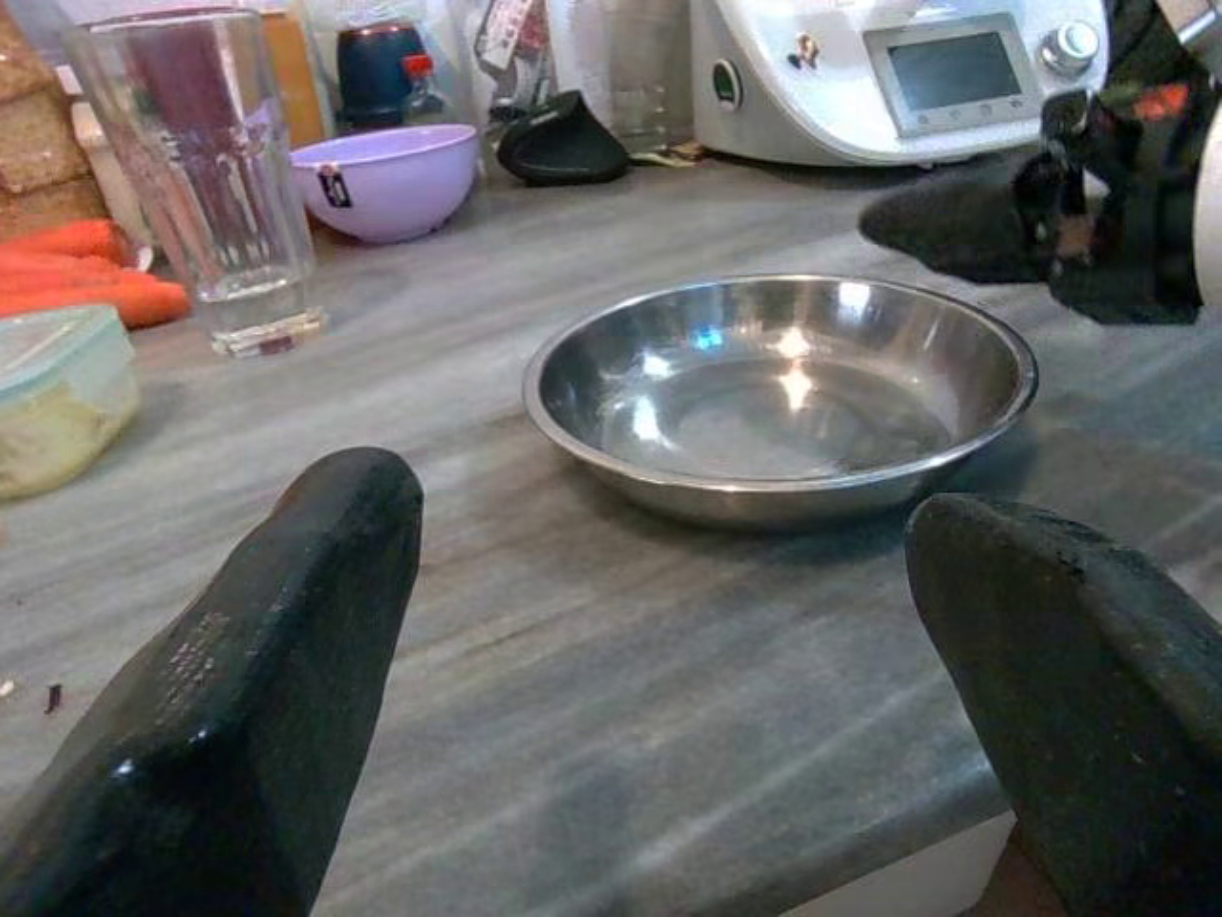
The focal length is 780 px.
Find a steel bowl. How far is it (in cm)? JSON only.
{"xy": [745, 402], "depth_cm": 28.3}
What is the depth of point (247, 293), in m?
0.382
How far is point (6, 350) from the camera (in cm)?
29.8
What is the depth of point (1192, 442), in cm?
23.6
